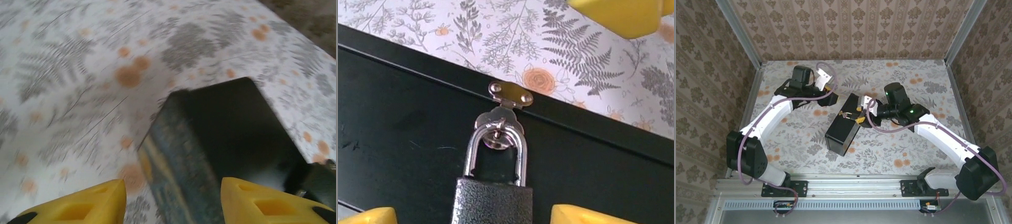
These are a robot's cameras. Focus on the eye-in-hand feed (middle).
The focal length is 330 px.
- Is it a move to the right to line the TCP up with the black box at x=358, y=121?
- No
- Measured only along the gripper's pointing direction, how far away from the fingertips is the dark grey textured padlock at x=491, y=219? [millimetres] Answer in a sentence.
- The approach-axis offset between the TCP and the dark grey textured padlock at x=491, y=219 is 19 mm.
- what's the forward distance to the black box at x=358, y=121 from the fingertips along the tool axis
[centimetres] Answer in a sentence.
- The forward offset of the black box at x=358, y=121 from the gripper's fingertips along the tool axis is 6.2 cm.
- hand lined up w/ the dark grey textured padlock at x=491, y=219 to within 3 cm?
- Yes
